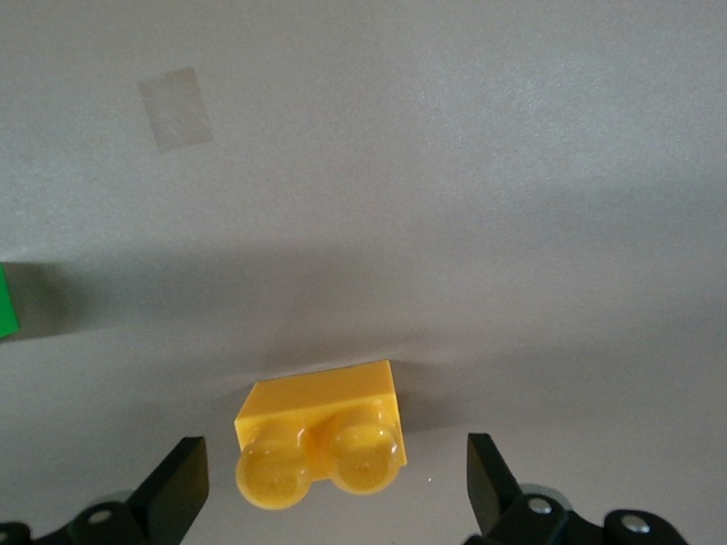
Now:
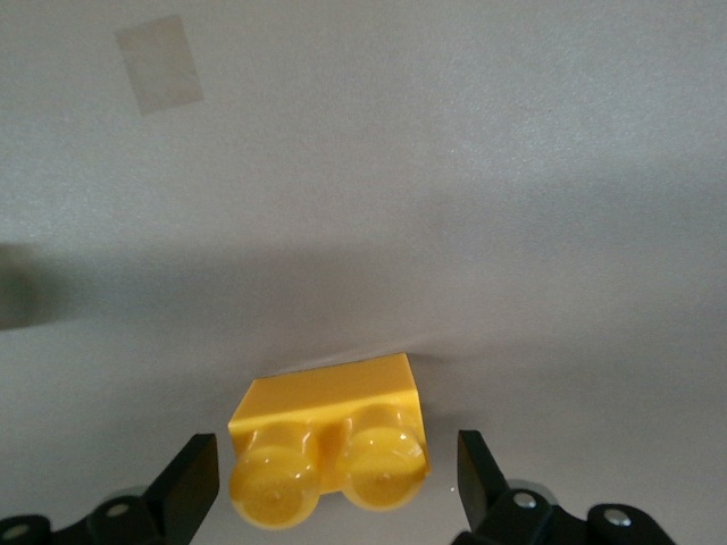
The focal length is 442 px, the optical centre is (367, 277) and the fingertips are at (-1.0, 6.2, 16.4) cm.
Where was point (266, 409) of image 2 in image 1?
[267, 408]
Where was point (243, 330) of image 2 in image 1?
[246, 339]
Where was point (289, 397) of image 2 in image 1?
[286, 398]
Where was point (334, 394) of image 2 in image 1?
[325, 396]
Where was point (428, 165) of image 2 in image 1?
[409, 197]
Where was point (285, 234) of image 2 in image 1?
[283, 254]
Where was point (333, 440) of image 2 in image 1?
[323, 435]
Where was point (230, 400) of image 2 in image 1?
[235, 400]
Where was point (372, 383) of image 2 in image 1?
[358, 386]
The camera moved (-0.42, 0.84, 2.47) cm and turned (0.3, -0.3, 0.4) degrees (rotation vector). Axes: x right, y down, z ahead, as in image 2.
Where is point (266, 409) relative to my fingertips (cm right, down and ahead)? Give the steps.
Match in image 1: (267, 408)
Lens distortion: small
Corrected for the turn = (267, 408) rotated by (-0.3, 0.3, -0.4) degrees = (270, 411)
Shift in x = 270 - 266 = 4 px, too small to triangulate
Estimated depth: about 14.7 cm
Right of the camera = (x - centre x) * depth / focal length = (266 - 367) * 14.7 / 442 = -3.4 cm
Down from the camera = (y - centre y) * depth / focal length = (409 - 277) * 14.7 / 442 = 4.4 cm
Offset = (right, down, depth) - fingertips = (-3.4, 4.4, 14.7) - (-1.0, 6.2, 16.4) = (-2.4, -1.8, -1.7) cm
Would closing now pinch that exact spot? no
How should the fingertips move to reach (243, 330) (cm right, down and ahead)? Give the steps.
Match in image 1: (246, 339)
Lens distortion: small
Corrected for the turn = (246, 339) rotated by (-0.3, 0.3, -0.4) degrees = (249, 342)
Shift in y = 342 - 330 = 12 px
Pixels from centre = 342 - 277 = 65 px
Depth = (focal length * move down - pixels from centre * move ahead) / shift = (442 * 0.84 - 65 * 2.47) / 12 = (371.28 - 160.55) / 12 = 210.73 / 12 = 17.6 cm
Right of the camera = (x - centre x) * depth / focal length = (243 - 367) * 17.6 / 442 = -4.9 cm
Down from the camera = (y - centre y) * depth / focal length = (330 - 277) * 17.6 / 442 = 2.1 cm
Offset = (right, down, depth) - fingertips = (-4.9, 2.1, 17.6) - (-1.0, 6.2, 16.4) = (-3.9, -4.1, 1.2) cm
Would closing now pinch that exact spot? no
